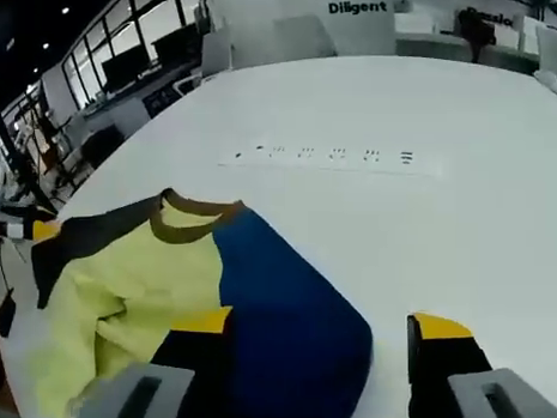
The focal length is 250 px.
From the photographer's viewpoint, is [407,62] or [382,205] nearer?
[382,205]

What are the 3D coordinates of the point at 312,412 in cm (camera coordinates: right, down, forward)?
(1.4, 12.3, 11.5)

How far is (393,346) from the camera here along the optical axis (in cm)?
13.7

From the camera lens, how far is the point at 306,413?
0.377ft

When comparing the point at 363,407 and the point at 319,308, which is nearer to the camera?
the point at 363,407

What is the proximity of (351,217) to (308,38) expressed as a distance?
1.80m

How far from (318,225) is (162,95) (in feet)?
7.07

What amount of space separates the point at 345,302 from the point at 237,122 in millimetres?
391

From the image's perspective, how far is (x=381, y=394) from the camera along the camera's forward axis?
0.383 feet

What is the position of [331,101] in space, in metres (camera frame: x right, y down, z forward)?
(0.093, -0.200, 0.431)

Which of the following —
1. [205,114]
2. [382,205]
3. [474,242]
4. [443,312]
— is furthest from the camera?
[205,114]

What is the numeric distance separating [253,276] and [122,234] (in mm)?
218

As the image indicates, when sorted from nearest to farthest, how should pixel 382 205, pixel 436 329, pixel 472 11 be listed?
pixel 436 329 → pixel 382 205 → pixel 472 11

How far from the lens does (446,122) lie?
0.30 metres

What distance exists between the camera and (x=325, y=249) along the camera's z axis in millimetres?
209

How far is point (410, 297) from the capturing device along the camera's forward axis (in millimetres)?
157

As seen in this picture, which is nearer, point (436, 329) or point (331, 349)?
point (436, 329)

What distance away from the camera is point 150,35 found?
2.89 meters

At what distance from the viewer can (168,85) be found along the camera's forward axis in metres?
1.86

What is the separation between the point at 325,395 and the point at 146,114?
7.156 ft

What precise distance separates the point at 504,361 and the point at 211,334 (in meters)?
0.18

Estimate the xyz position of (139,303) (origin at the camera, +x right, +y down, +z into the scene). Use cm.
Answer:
(-13.0, 8.6, 19.5)

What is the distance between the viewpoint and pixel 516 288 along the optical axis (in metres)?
0.12
